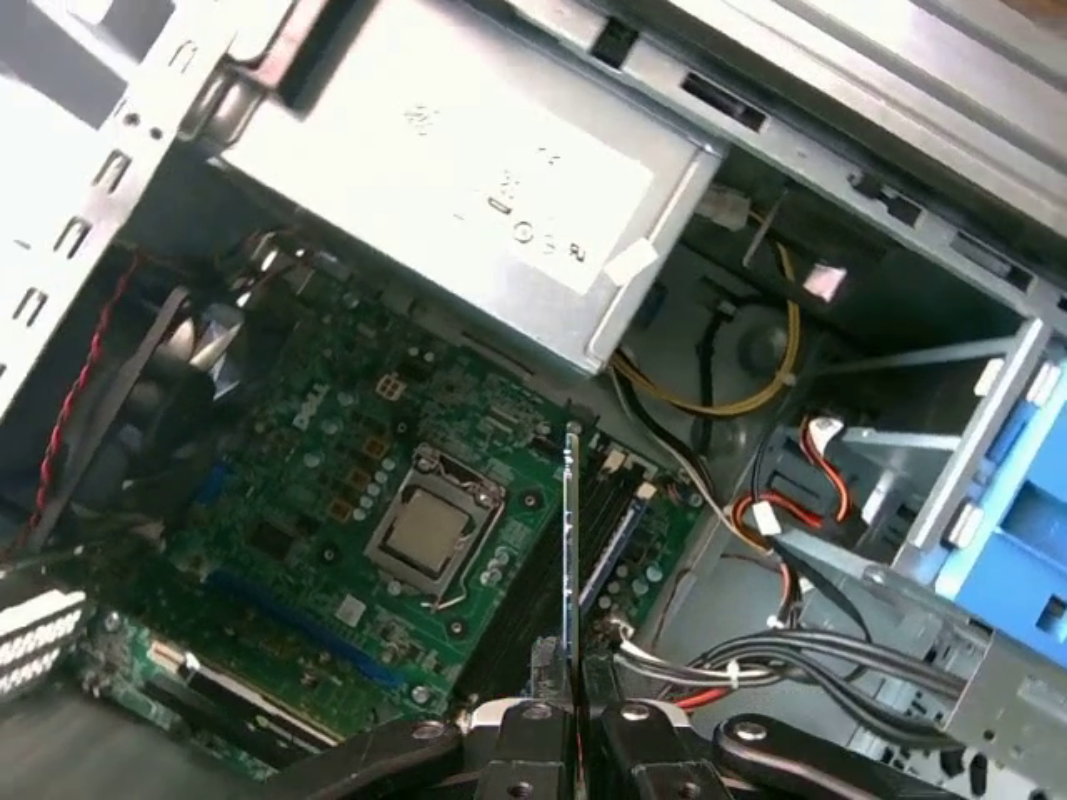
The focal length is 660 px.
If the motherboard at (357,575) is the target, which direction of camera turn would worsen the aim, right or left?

right

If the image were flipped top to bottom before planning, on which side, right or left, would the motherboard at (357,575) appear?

left

